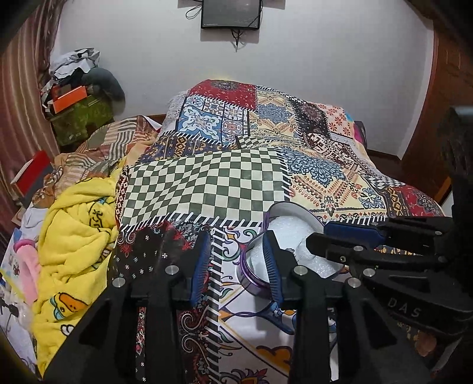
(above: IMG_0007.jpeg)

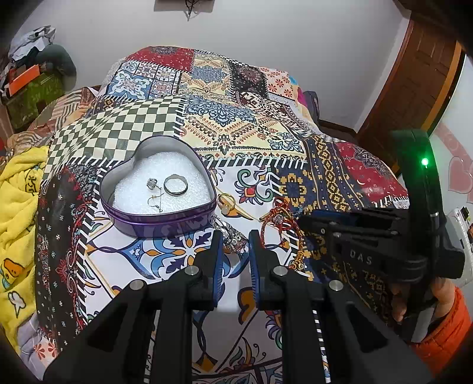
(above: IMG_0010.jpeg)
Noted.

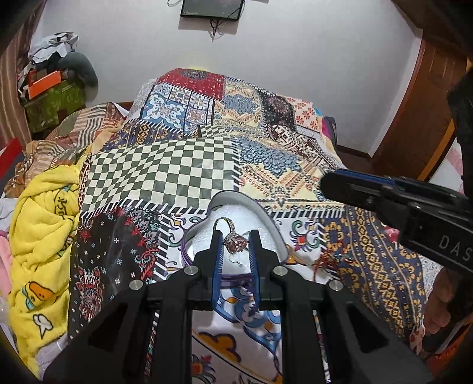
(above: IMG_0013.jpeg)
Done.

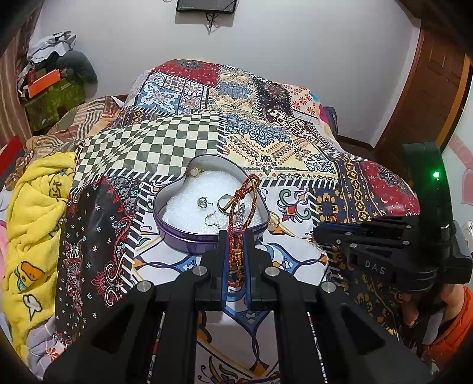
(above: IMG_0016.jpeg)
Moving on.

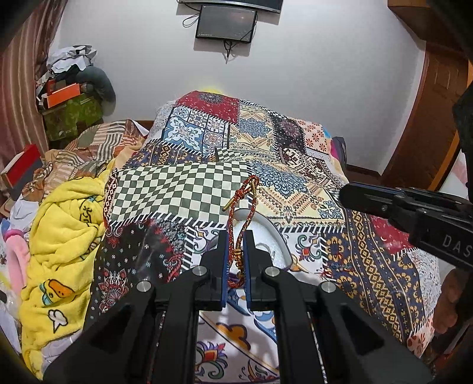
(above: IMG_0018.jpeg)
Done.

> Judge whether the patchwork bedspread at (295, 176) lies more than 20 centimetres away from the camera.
yes
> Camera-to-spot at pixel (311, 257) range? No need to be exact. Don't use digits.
twenty-four centimetres
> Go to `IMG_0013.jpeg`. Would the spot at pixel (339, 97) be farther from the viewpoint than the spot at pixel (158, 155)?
yes
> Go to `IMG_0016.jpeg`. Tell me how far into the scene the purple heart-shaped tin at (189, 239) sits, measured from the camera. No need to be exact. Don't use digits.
thirteen centimetres
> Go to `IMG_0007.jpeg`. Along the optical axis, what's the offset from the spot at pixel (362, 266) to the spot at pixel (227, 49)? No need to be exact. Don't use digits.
ninety-four centimetres
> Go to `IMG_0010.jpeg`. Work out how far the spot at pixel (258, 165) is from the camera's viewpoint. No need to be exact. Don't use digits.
twenty-one centimetres
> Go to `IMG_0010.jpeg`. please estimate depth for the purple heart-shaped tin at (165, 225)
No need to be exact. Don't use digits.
thirteen centimetres
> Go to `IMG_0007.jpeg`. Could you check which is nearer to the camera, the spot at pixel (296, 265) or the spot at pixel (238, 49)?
the spot at pixel (296, 265)
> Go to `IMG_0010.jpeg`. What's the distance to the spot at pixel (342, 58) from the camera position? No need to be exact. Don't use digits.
one hundred thirteen centimetres
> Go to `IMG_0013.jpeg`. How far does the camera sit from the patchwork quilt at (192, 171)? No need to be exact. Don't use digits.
twenty-three centimetres
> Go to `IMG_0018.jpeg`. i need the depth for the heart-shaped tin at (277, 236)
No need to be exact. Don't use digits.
twenty-two centimetres
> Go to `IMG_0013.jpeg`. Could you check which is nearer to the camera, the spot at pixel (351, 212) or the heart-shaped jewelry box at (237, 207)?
the heart-shaped jewelry box at (237, 207)
